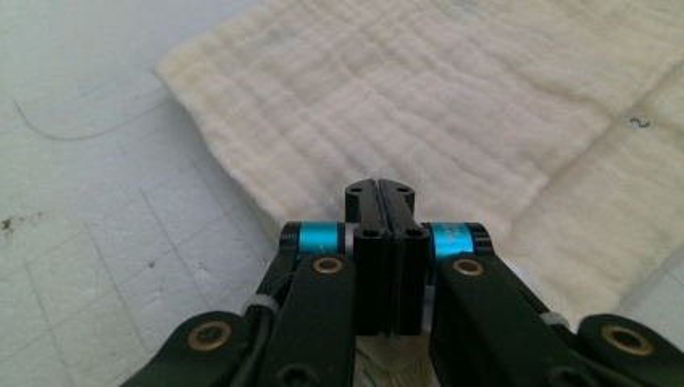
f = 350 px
distance camera to pixel (297, 24) = 6.2 in
pixel (297, 186) / pixel (231, 18) distance = 3.6 in
pixel (297, 186) depth = 4.8 in
depth reading for pixel (644, 231) = 4.6 in
sensor-to-pixel (396, 282) distance = 3.1 in
closer: pixel (567, 287) or pixel (597, 115) = pixel (567, 287)
pixel (597, 115) ↔ pixel (644, 231) distance = 1.9 in
